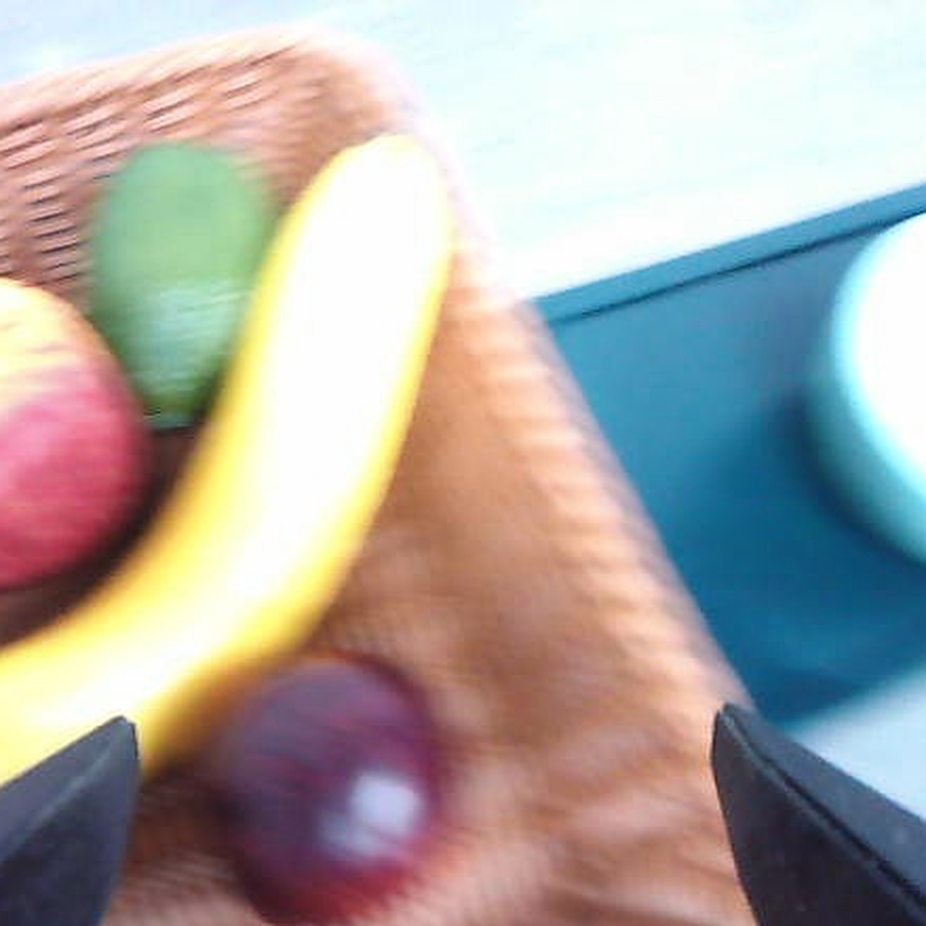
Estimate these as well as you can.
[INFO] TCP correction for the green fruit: Left by 7 cm, then up by 4 cm
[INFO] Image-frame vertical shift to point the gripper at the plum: Down
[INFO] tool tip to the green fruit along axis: 15 cm
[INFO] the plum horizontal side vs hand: Left
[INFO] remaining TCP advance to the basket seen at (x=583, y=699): 10 cm
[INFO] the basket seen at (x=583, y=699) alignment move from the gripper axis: Right by 4 cm, then down by 5 cm
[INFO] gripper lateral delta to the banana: Left by 4 cm
